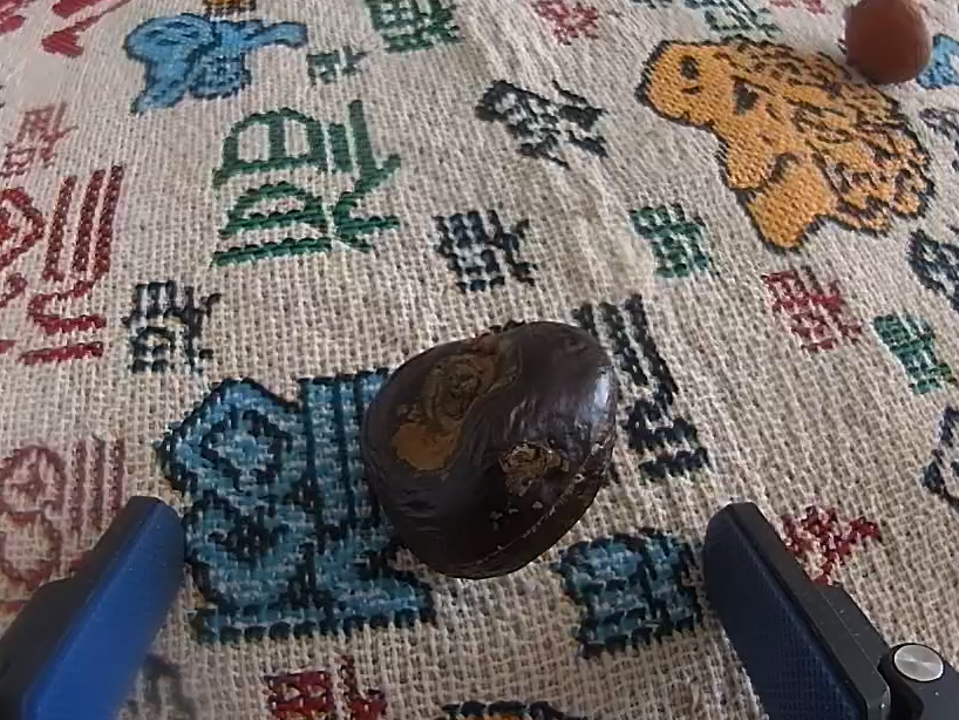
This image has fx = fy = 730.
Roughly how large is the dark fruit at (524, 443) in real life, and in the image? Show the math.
Actual size ≈ 3.9 cm
Opposite edges: (370, 492), (617, 414)
Apparent size = √((617 - 370)² + (492 - 414)²) = 259 px
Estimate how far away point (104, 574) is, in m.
0.087
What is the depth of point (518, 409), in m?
0.097
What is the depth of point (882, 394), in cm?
13.2
